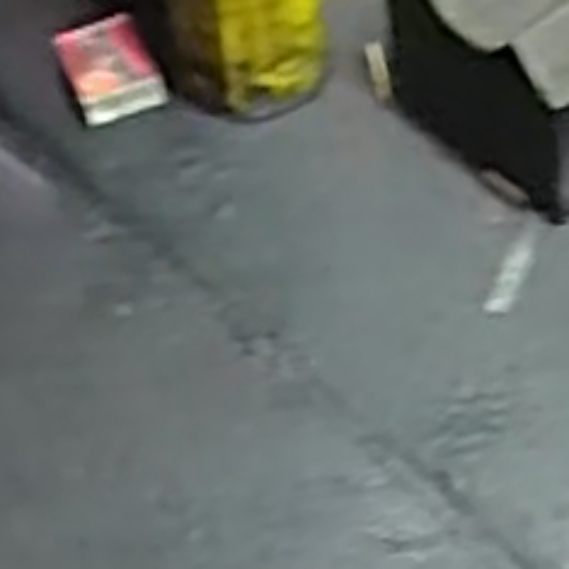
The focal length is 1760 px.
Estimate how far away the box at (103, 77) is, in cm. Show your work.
Opposite edges: (92, 22), (128, 119)
True size ≈ 5.0 cm
Apparent size = √((128 − 92)² + (119 − 22)²) = 103 px
Depth = focal length × true size / apparent size = 1760 × 5.0 / 103 = 85.4 cm
